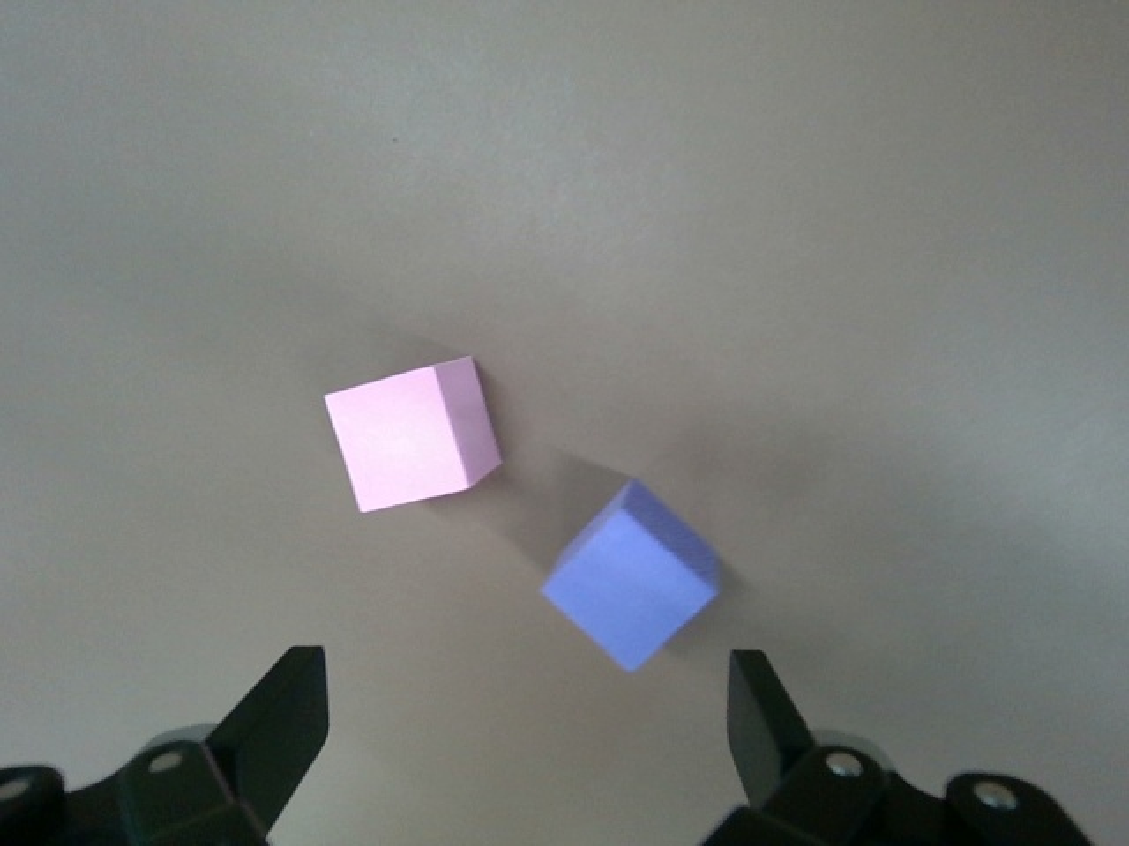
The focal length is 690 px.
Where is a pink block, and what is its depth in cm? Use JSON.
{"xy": [413, 430], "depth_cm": 32.7}
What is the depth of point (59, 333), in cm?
41.9
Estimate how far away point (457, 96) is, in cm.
35.3
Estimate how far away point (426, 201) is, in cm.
36.6
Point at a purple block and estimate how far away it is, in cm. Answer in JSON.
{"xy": [637, 573], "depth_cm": 32.0}
